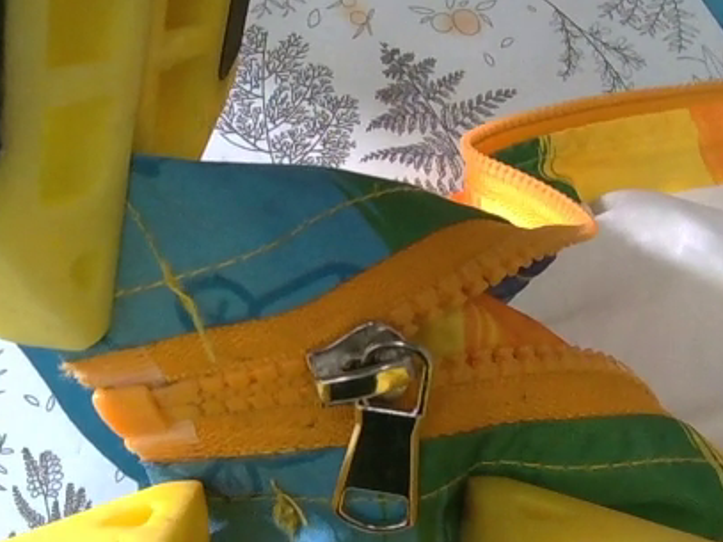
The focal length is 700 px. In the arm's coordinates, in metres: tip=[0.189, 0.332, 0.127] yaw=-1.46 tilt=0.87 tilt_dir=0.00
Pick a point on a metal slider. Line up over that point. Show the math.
Metal slider: at (368, 366)
Going straight down, the gripper lands at: (335, 512)
Error right in the picture ≈ 0.001 m
Error up in the picture ≈ 0.014 m
Picture right, in the arm's axes = (cos(yaw), sin(yaw)) = (cos(-1.46), sin(-1.46)) = (0.111, -0.994)
Picture up, in the arm's axes = (-sin(yaw), cos(yaw)) = (0.994, 0.111)
Move = error right × picture right + error up × picture up = 0.001 × (0.111, -0.994) + 0.014 × (0.994, 0.111) = (0.014, 0.001) m
Target = tip + move = (0.189, 0.332) + (0.014, 0.001) = (0.203, 0.333) m
Length of the move = √(0.014² + 0.001²) = 0.014 m
Lined up to begin with (within 0.02 m)? 0.014 < 0.02, so yes
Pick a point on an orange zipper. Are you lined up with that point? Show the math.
Orange zipper: at (251, 374)
Going straight down, the gripper lands at: (335, 512)
Error right in the picture ≈ -0.013 m
Error up in the picture ≈ 0.013 m
Picture right, in the arm's axes = (cos(yaw), sin(yaw)) = (cos(-1.46), sin(-1.46)) = (0.111, -0.994)
Picture up, in the arm's axes = (-sin(yaw), cos(yaw)) = (0.994, 0.111)
Move = error right × picture right + error up × picture up = -0.013 × (0.111, -0.994) + 0.013 × (0.994, 0.111) = (0.011, 0.014) m
Target = tip + move = (0.189, 0.332) + (0.011, 0.014) = (0.200, 0.346) m
Length of the move = √(0.011² + 0.014²) = 0.018 m
Lined up (within 0.02 m)? 0.018 < 0.02, so yes
